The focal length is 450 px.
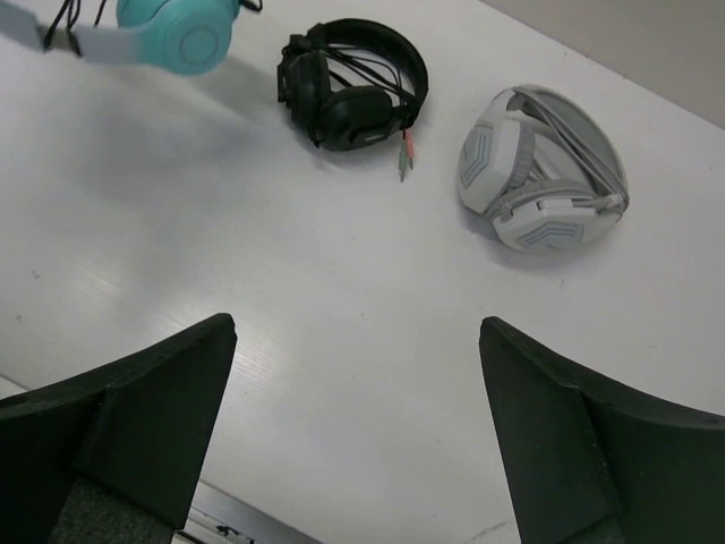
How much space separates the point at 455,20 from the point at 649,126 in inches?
12.10

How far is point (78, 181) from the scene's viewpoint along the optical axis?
1.444 feet

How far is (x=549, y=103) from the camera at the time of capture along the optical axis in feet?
1.681

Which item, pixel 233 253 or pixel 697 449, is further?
pixel 233 253

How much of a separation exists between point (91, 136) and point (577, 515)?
535 mm

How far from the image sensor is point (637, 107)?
62.2 cm

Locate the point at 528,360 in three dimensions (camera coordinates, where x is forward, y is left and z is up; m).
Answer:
(0.103, -0.036, -0.021)

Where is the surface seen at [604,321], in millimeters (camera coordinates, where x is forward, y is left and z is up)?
(495, -260, -59)

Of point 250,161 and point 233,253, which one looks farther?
point 250,161

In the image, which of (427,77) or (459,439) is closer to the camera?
(459,439)

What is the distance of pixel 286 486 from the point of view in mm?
383

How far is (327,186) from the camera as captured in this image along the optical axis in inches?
19.26

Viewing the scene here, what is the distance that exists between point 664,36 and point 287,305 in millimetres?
589

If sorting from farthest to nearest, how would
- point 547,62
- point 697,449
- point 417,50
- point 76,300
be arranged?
point 547,62 > point 417,50 > point 76,300 > point 697,449

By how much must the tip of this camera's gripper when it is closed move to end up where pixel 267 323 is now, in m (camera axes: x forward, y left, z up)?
(0.278, 0.095, -0.033)

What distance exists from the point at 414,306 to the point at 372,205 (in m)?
0.121

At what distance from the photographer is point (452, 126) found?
0.549 m

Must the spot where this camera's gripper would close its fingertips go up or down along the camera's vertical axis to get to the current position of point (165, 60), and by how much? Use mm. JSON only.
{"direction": "up", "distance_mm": 185}

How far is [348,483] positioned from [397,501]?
0.047m

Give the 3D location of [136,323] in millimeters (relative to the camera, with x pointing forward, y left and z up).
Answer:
(406, 217, -50)

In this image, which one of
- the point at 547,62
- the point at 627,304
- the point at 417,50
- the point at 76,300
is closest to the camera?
the point at 76,300

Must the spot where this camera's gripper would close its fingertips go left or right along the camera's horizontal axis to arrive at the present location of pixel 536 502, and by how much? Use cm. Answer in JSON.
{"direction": "right", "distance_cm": 4.2}

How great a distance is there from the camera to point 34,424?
6.3 cm

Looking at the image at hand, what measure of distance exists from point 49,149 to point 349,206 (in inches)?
12.21

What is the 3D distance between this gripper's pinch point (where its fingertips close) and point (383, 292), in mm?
311

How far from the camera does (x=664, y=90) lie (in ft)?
2.066

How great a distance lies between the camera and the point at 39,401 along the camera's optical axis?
75 mm
